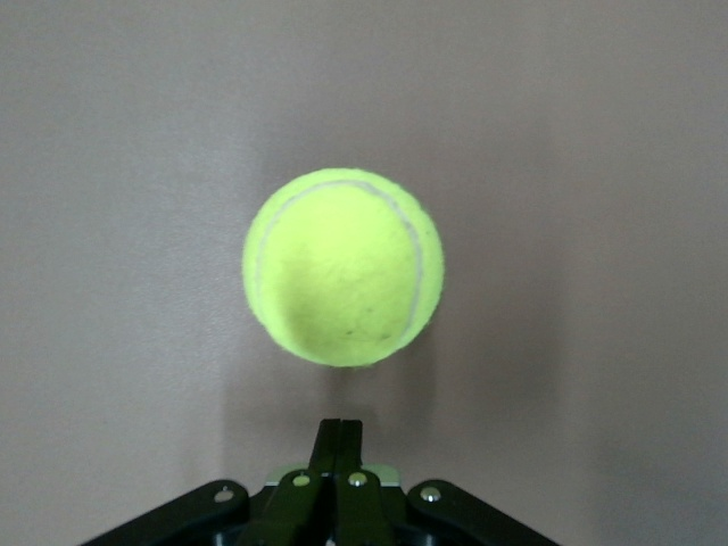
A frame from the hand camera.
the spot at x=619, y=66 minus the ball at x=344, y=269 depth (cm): 6
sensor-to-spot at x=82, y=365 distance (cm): 17
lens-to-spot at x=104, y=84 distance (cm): 17
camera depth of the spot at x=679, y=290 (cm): 19
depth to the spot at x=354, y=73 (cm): 17
